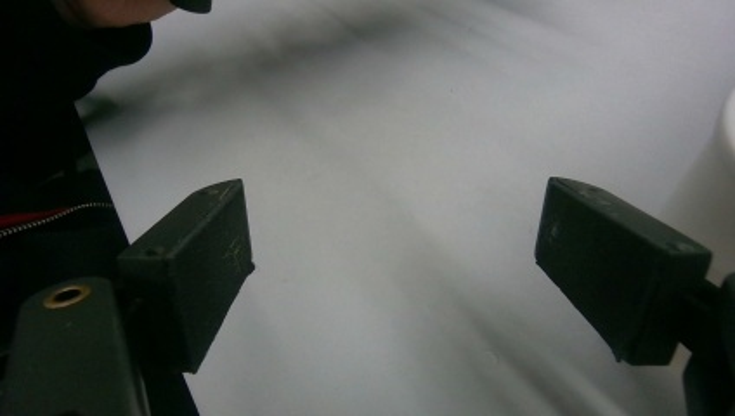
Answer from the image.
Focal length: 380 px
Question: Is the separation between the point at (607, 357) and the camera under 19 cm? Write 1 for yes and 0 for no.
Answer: 1

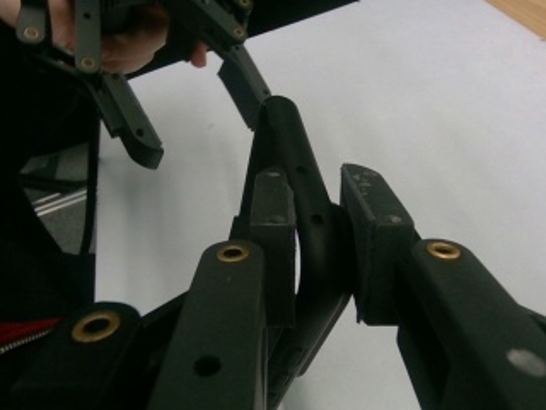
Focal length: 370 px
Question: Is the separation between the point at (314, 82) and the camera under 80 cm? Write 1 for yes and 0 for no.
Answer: 1

